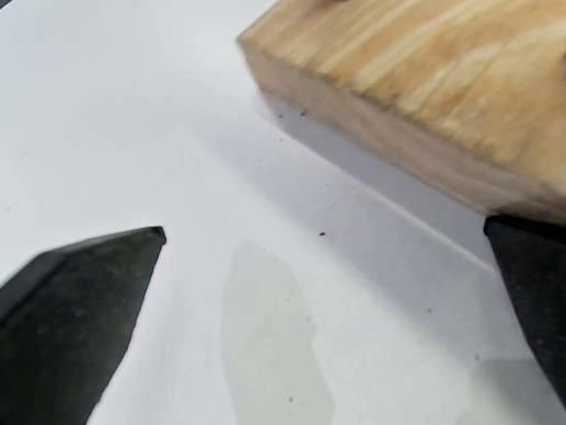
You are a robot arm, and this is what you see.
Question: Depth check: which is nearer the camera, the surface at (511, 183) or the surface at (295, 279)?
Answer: the surface at (511, 183)

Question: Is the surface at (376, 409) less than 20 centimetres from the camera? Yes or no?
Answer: yes

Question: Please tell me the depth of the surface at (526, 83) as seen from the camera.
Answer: 7.8 centimetres

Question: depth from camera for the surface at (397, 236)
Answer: 10.9 centimetres

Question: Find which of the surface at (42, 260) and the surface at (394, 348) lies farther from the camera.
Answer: the surface at (394, 348)

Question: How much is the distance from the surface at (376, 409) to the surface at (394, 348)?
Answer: 1.6 centimetres

